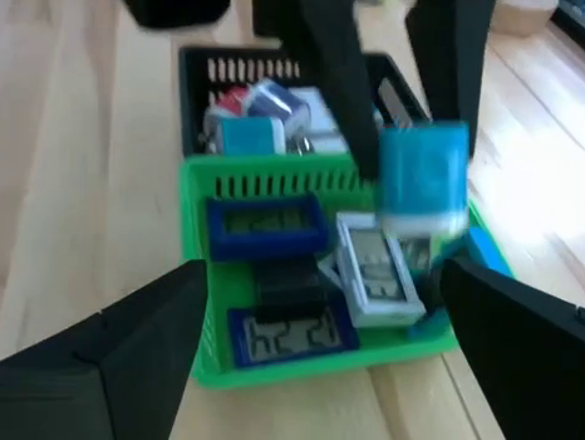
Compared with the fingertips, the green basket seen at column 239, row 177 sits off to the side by 4.1 centimeters left.
